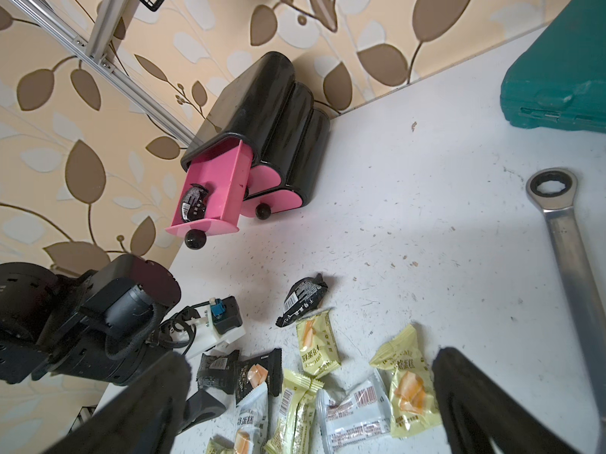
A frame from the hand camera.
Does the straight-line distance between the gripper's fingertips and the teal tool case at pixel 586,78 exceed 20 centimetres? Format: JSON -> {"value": true}
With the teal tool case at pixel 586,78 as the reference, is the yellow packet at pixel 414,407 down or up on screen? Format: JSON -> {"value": "down"}
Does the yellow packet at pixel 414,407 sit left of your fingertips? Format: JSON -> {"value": false}
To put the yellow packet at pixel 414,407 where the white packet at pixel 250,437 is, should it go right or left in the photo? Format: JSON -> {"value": "left"}
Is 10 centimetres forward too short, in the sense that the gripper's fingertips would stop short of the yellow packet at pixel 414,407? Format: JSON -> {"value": false}
